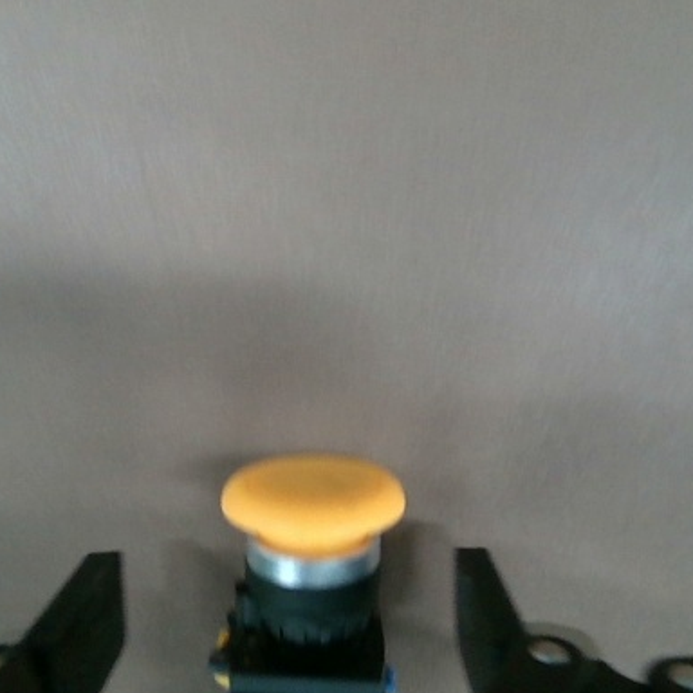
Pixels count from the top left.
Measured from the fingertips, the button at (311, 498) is 3.0 centimeters away.
